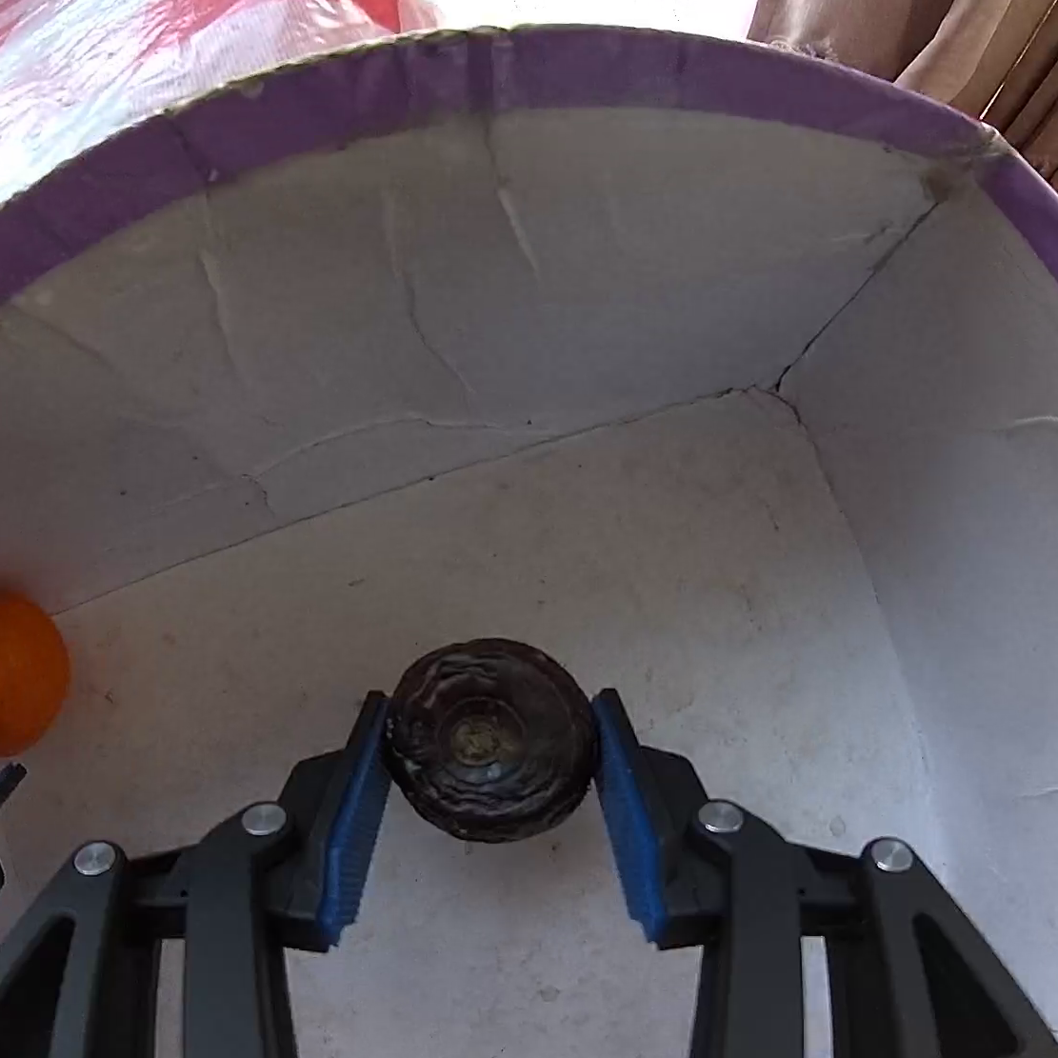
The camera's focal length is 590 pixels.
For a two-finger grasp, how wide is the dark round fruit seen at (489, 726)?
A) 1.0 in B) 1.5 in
B
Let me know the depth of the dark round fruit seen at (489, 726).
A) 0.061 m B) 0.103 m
B
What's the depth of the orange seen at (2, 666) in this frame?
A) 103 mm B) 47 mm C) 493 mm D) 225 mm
A
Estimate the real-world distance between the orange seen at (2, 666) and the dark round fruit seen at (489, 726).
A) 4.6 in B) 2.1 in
A
